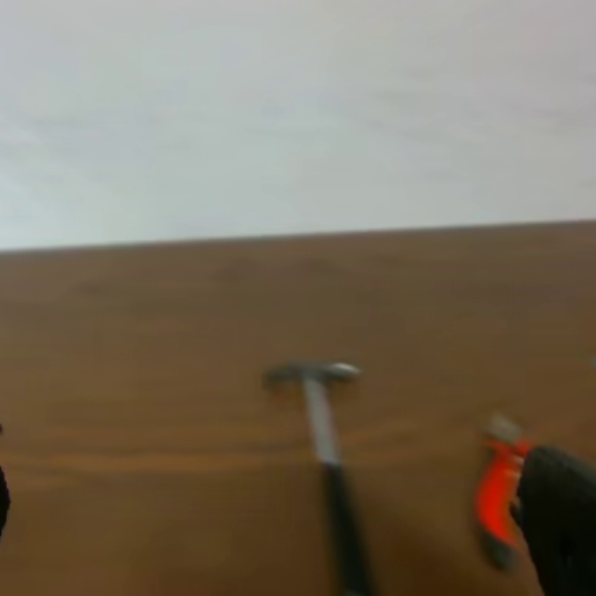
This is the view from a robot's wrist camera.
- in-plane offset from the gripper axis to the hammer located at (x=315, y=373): Right 4 cm, down 14 cm.
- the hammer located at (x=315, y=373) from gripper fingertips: 30 cm.
